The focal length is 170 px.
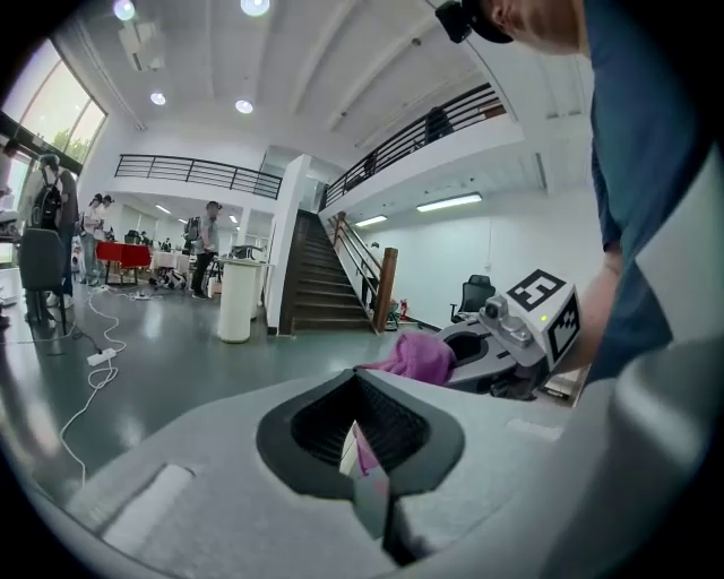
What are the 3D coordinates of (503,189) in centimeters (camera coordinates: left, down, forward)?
(-235.7, -160.3, 210.2)

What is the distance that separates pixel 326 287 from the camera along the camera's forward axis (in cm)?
289.3

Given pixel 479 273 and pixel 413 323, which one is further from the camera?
pixel 413 323

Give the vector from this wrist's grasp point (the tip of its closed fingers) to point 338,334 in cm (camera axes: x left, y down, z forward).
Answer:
(29.6, 57.5, 208.7)

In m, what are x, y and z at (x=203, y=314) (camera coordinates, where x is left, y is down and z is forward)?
(2.032, 0.367, 1.734)

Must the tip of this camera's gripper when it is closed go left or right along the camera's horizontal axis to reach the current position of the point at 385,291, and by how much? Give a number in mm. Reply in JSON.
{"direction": "right", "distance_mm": 356}

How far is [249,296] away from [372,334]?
1.687 metres

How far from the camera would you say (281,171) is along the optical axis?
5738 millimetres

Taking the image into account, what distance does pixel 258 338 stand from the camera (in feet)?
5.115

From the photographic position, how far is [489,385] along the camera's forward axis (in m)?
0.130

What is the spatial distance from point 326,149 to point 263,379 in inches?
285.68

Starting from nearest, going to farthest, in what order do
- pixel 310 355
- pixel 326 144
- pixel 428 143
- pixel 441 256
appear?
pixel 310 355 < pixel 428 143 < pixel 441 256 < pixel 326 144

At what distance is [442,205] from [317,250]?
107.06 inches

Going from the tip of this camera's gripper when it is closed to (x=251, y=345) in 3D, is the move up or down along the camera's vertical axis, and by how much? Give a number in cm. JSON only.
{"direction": "down", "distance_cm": 49.6}

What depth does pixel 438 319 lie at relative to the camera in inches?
121.21

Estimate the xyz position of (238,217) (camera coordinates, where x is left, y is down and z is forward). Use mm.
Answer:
(4375, -2467, 5115)

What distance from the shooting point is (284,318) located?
176.4 centimetres

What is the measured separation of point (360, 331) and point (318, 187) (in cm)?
673.7

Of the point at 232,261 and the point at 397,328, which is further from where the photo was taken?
the point at 397,328

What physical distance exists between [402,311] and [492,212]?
264.2 centimetres

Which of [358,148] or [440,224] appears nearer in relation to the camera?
[440,224]

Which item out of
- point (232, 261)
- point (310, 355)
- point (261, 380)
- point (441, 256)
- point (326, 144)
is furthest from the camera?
point (326, 144)

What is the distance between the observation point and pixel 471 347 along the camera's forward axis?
7.13 inches

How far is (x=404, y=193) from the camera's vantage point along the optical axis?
2844 mm

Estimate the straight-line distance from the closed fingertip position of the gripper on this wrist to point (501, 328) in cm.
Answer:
15.1

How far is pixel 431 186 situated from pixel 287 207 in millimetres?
2312

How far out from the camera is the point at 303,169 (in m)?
1.676
